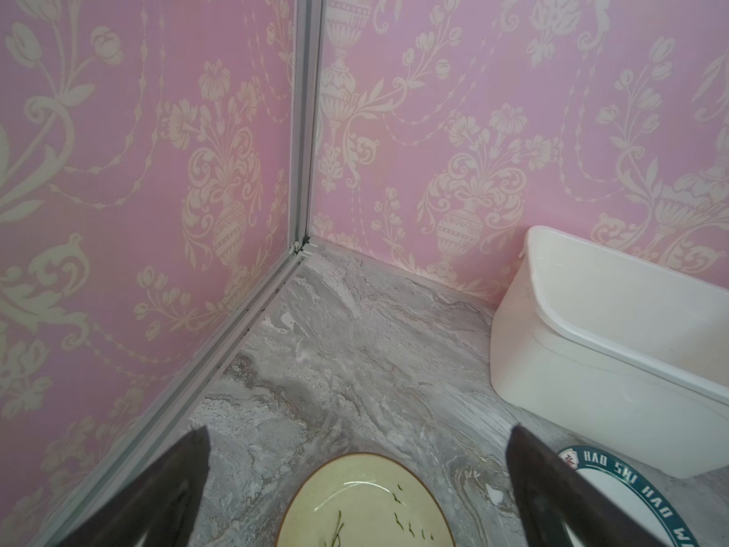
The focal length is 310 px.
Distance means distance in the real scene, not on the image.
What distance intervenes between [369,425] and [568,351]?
0.852 feet

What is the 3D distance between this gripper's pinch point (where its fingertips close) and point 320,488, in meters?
0.289

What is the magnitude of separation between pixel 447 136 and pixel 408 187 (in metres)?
0.107

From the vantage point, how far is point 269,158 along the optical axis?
50.3 cm

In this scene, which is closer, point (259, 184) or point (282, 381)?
point (282, 381)

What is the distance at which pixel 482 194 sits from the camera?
0.539 meters

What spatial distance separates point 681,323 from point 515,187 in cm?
34.1

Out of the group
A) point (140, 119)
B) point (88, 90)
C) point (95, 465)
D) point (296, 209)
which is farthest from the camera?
point (296, 209)

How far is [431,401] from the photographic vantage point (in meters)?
0.450

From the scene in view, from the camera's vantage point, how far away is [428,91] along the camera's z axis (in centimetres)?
47.8

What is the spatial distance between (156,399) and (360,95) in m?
0.527

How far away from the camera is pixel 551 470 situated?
0.076 metres

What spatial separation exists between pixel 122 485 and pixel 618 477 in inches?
23.64

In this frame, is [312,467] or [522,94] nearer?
[312,467]

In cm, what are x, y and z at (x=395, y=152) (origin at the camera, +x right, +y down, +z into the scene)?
(5.5, -20.2, 54.5)

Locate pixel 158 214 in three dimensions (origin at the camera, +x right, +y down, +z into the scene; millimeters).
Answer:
(-224, -60, 326)

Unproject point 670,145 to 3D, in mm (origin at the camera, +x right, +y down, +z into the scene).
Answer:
(417, -163, 424)

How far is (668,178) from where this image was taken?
0.447 metres

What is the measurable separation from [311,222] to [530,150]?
43.6 cm

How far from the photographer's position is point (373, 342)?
0.505 meters

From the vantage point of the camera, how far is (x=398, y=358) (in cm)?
49.2

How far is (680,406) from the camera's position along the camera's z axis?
0.359m

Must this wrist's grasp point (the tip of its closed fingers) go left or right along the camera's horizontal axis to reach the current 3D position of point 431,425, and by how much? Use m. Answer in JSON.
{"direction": "right", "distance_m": 0.093}

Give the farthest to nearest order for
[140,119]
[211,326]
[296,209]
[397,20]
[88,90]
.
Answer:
[296,209] > [211,326] > [397,20] > [140,119] > [88,90]

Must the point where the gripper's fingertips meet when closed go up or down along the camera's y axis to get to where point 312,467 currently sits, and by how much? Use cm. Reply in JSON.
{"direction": "down", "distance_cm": 16.4}

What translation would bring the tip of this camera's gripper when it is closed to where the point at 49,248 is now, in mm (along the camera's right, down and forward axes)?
(-249, -68, 142)

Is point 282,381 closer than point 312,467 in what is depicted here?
No
